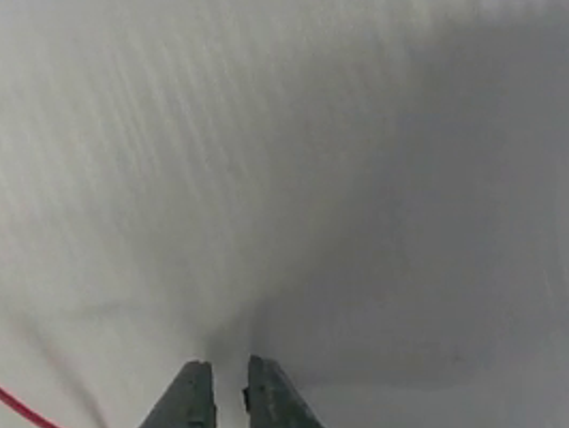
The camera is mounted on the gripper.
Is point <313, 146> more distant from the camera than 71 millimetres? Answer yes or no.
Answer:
Yes.
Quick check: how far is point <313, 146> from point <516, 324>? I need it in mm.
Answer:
~46 millimetres
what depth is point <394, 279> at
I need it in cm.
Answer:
Its depth is about 15 centimetres.
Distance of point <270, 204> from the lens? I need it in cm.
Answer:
Around 15 centimetres.
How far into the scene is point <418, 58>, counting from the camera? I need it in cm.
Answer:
Somewhere near 14 centimetres.
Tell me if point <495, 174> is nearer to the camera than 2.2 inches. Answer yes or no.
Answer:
No.
